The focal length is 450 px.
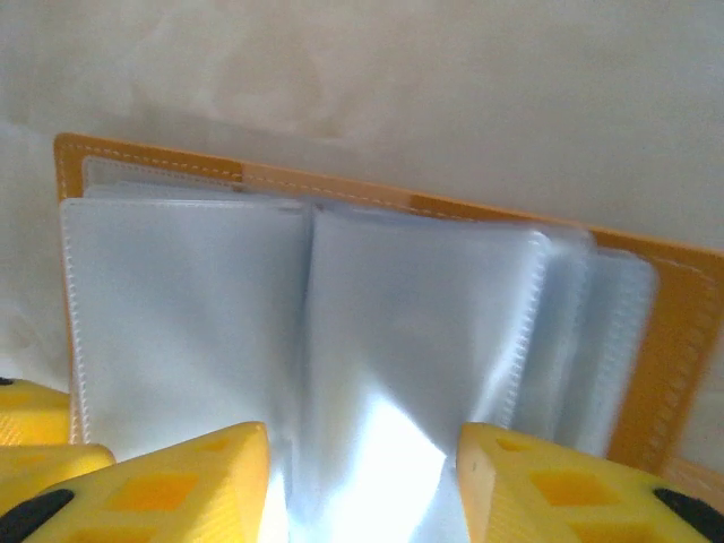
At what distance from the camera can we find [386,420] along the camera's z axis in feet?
0.31

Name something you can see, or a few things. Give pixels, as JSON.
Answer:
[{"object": "clear sleeves", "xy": [420, 327]}]

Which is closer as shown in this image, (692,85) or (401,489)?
(692,85)

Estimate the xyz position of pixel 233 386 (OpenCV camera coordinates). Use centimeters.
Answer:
(-3.0, 2.5, 10.3)

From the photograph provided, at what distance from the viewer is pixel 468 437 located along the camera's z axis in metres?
0.09

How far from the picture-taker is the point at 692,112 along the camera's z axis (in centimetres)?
7.5

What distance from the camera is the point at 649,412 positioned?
86 millimetres

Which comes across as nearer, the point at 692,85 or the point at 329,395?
the point at 692,85

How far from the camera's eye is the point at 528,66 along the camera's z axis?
0.274ft

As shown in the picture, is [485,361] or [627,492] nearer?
[627,492]

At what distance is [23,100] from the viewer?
139mm

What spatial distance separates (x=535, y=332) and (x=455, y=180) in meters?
0.04

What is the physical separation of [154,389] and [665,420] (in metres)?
0.11

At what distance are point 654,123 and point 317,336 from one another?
0.248 ft

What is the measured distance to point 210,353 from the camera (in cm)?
10.0

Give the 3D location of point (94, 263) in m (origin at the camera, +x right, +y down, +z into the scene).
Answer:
(-0.059, -0.003, 0.097)

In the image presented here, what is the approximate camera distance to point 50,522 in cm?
5.6

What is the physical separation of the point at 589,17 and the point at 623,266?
0.148 feet
